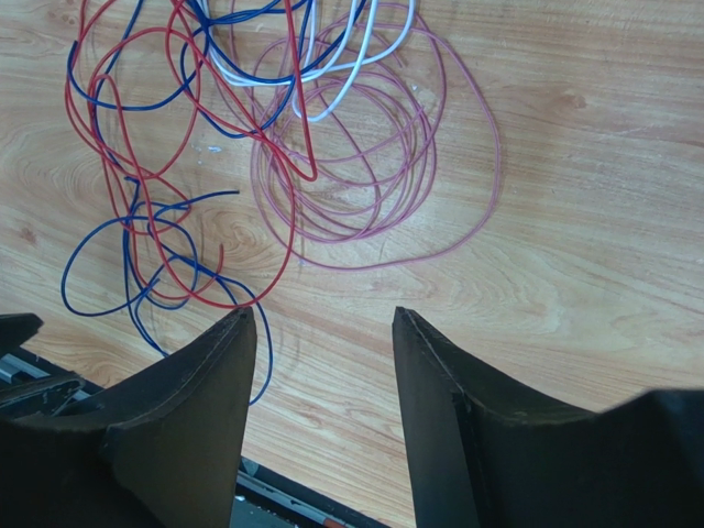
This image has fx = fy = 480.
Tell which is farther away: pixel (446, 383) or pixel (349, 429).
pixel (349, 429)
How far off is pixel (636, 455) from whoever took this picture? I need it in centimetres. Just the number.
3.8
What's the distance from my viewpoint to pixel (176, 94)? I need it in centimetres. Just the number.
25.6
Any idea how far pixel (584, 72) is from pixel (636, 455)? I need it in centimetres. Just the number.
18.3
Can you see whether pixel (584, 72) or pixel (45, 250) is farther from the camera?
pixel (45, 250)
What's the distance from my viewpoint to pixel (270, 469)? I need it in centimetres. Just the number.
33.0
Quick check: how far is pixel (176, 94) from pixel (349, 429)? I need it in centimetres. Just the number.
21.9
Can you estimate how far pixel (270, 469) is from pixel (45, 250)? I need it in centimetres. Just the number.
23.4
